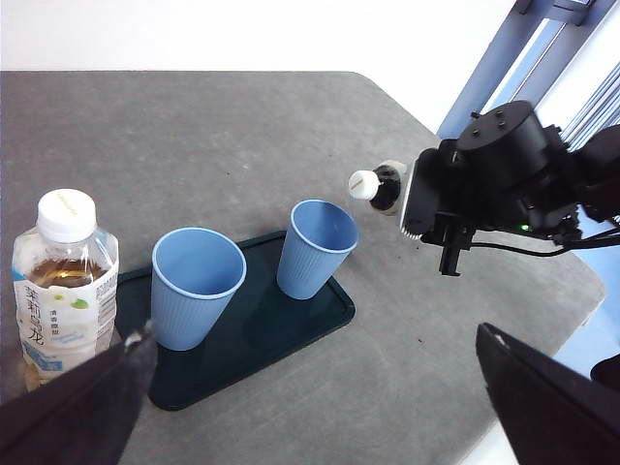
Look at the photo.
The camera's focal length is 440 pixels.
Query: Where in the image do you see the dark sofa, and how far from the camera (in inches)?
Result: I don't see the dark sofa anywhere in the frame.
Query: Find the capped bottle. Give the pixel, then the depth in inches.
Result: (x=367, y=184), 17.2 inches
